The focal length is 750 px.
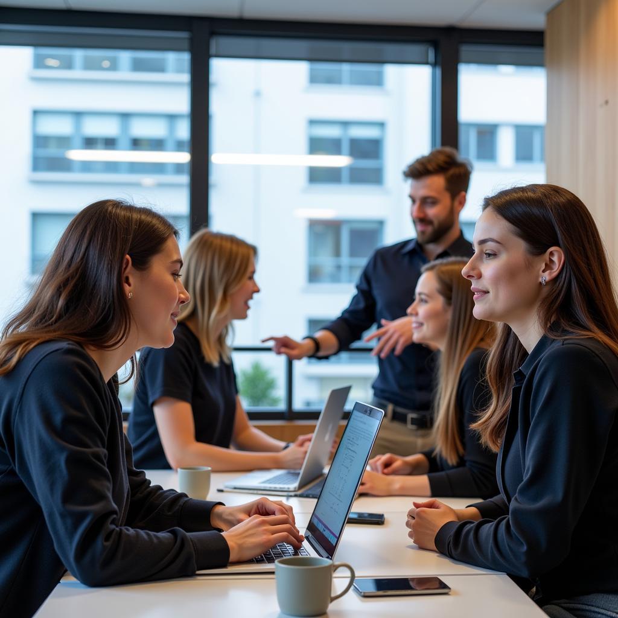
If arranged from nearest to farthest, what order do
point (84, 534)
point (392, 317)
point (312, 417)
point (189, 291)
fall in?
1. point (84, 534)
2. point (189, 291)
3. point (392, 317)
4. point (312, 417)

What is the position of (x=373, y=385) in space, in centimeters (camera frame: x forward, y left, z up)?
(319, -27, -33)

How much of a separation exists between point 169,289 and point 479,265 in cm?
66

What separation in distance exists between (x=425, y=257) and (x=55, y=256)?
2.04 meters

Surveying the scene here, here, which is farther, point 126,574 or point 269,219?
point 269,219

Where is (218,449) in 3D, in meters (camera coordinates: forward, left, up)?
(2.34, 0.28, -0.44)

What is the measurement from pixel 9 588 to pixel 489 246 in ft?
3.69

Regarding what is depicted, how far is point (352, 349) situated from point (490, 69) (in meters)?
1.66

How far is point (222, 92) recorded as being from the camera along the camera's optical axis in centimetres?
385

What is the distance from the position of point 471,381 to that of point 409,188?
1619 millimetres

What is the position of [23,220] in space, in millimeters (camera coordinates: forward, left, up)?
(3695, 1400, 433)

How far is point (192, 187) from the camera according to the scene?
3.74 metres

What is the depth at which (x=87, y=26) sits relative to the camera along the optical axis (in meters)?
3.71

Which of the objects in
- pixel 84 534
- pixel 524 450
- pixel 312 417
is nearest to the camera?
pixel 84 534

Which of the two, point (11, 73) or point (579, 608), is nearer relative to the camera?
point (579, 608)

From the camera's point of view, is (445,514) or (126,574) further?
(445,514)

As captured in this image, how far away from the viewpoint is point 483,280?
5.24ft

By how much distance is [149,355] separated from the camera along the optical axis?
7.73 feet

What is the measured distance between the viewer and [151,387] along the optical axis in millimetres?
2336

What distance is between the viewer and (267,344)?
12.5 feet

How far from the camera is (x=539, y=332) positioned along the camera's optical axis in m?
1.53

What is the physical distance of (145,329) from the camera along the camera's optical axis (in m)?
1.53

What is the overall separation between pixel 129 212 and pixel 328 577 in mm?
806
